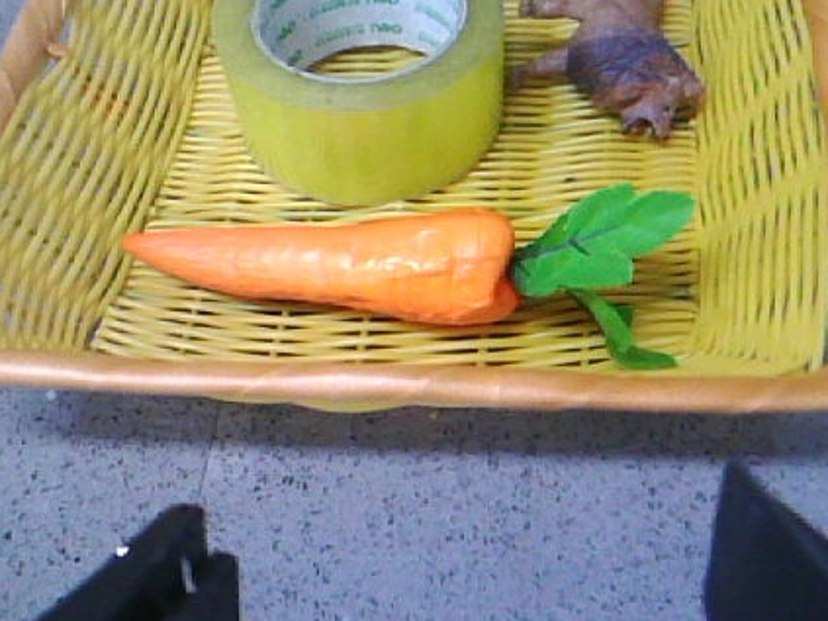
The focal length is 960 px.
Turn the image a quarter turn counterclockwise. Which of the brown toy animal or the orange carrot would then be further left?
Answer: The brown toy animal.
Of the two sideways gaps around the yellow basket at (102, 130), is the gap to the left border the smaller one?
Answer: Yes.
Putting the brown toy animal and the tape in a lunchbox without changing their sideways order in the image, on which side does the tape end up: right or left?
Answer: Left.
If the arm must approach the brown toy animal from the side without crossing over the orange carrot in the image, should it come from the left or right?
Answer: Right.
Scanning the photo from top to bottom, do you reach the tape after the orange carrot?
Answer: No.
